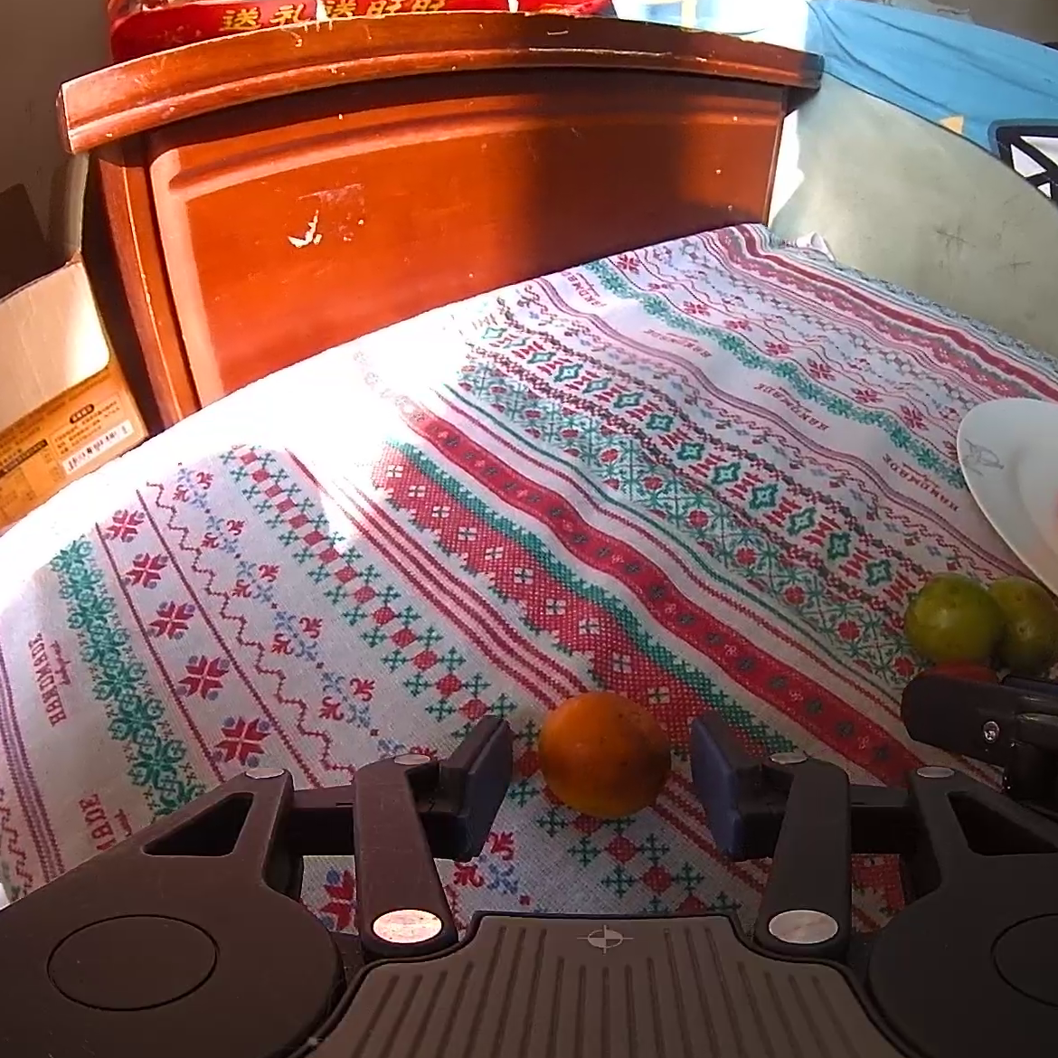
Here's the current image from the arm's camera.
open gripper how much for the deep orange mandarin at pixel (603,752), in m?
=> 0.031
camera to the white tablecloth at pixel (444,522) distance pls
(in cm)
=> 22.4
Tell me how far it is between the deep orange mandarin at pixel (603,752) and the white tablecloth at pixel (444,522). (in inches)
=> 4.4
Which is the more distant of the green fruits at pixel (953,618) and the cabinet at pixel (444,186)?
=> cabinet
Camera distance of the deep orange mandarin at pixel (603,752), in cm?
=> 14.3
